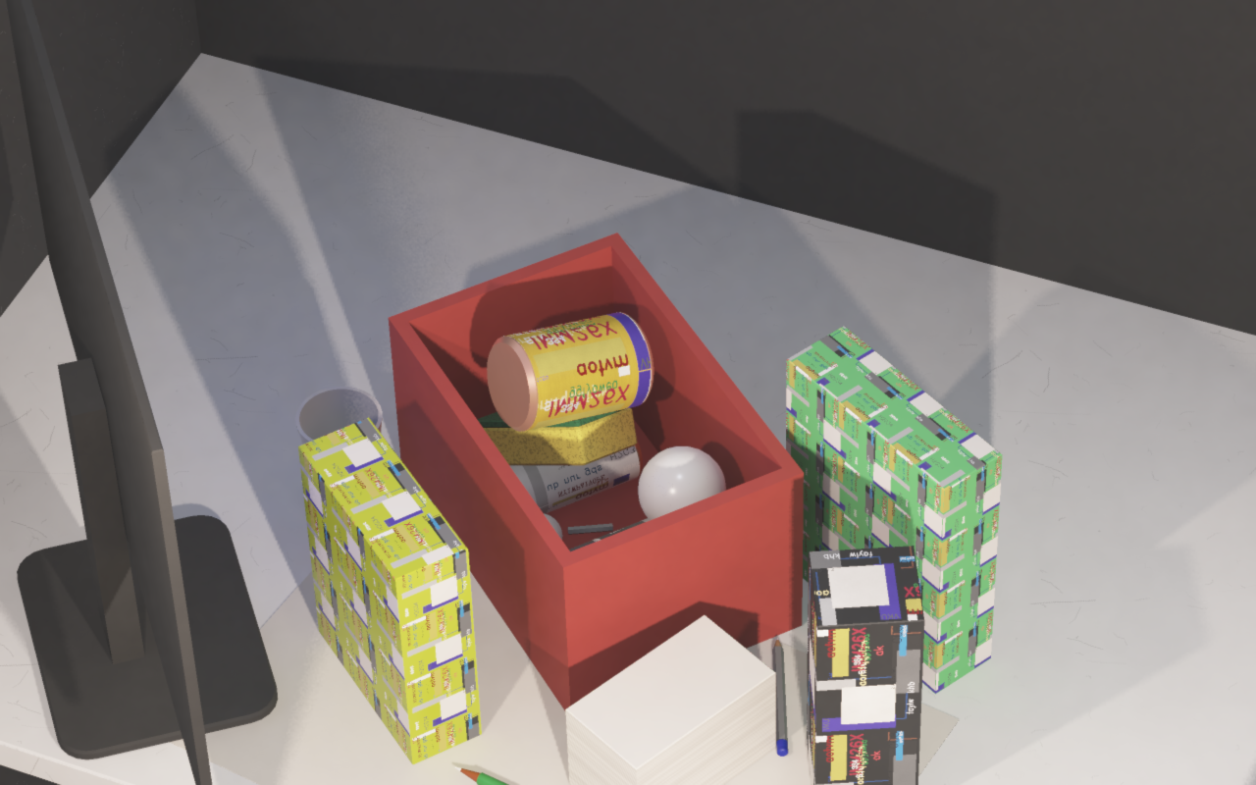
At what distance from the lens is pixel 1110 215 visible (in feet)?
11.232

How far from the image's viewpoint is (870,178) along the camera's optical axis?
11.499ft

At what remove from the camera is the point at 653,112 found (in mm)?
3556

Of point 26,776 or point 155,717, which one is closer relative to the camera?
point 155,717

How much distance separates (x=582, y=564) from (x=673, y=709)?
0.125 meters

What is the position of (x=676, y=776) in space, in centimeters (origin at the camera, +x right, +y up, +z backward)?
(3.6, -28.1, -306.7)

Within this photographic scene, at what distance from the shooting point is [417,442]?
10.792 ft

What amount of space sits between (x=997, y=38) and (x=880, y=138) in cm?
16.8

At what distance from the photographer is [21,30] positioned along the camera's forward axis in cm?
306.3

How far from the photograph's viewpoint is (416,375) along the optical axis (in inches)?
126.99

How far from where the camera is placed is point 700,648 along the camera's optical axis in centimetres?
310.3

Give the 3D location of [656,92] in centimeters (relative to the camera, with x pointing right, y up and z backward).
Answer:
(2.4, 25.3, -353.9)

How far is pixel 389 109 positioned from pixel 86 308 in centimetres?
71.4

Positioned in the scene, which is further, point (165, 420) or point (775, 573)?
point (165, 420)

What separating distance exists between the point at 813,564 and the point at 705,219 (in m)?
0.633

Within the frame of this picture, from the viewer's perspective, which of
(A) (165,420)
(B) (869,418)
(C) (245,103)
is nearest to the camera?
(B) (869,418)

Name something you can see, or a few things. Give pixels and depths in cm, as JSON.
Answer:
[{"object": "box", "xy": [392, 590], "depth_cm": 301.5}, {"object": "monitor", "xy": [118, 500], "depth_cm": 309.0}]

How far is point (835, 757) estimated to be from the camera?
3.055 m
